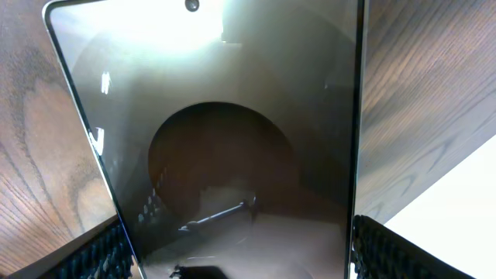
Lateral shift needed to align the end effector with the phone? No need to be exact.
Left 9 millimeters.
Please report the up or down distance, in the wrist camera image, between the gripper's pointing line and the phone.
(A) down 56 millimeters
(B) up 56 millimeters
(B) up 56 millimeters
